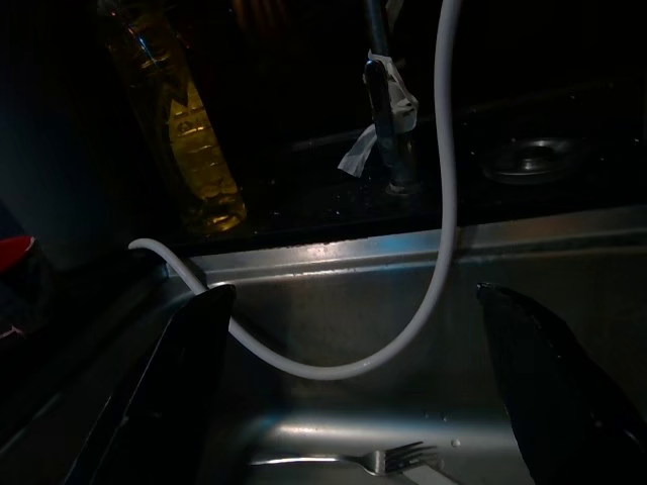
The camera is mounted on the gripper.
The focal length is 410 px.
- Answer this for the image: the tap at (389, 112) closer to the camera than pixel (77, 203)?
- yes
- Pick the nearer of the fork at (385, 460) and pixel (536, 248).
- pixel (536, 248)
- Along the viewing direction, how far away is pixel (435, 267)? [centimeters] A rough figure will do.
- around 32 cm
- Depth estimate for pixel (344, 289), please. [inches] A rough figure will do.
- around 14 in
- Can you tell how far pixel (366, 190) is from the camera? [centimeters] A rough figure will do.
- around 40 cm
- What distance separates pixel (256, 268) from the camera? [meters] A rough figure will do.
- around 0.39 m
